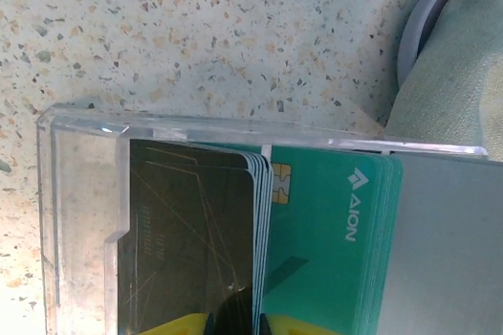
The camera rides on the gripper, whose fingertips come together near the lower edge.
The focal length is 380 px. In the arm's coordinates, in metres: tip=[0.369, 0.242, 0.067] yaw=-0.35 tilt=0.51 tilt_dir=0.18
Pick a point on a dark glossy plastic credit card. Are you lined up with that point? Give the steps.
Dark glossy plastic credit card: at (187, 219)
Going straight down, the gripper lands at: (237, 332)
Offset right in the image ≈ -0.009 m
Offset up in the image ≈ 0.029 m
Image right, in the arm's axes = (cos(yaw), sin(yaw)) = (cos(-0.35), sin(-0.35)) = (0.939, -0.343)
Image up, in the arm's axes = (-sin(yaw), cos(yaw)) = (0.343, 0.939)
Move = offset right × image right + offset up × image up = -0.009 × (0.939, -0.343) + 0.029 × (0.343, 0.939) = (0.001, 0.030) m
Goal = tip + move = (0.369, 0.242) + (0.001, 0.030) = (0.370, 0.272) m
Distance to move = √(0.001² + 0.030²) = 0.030 m
Lined up (within 0.02 m)? 0.030 ≥ 0.02, so no
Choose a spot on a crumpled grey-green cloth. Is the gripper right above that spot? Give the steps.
Crumpled grey-green cloth: at (470, 64)
Going straight down, the gripper lands at: (237, 332)
Offset right in the image ≈ 0.100 m
Offset up in the image ≈ 0.070 m
Image right, in the arm's axes = (cos(yaw), sin(yaw)) = (cos(-0.35), sin(-0.35)) = (0.939, -0.343)
Image up, in the arm's axes = (-sin(yaw), cos(yaw)) = (0.343, 0.939)
Move = offset right × image right + offset up × image up = 0.100 × (0.939, -0.343) + 0.070 × (0.343, 0.939) = (0.118, 0.031) m
Goal = tip + move = (0.369, 0.242) + (0.118, 0.031) = (0.487, 0.273) m
Distance to move = √(0.118² + 0.031²) = 0.122 m
Lined up (within 0.02 m)? 0.122 ≥ 0.02, so no
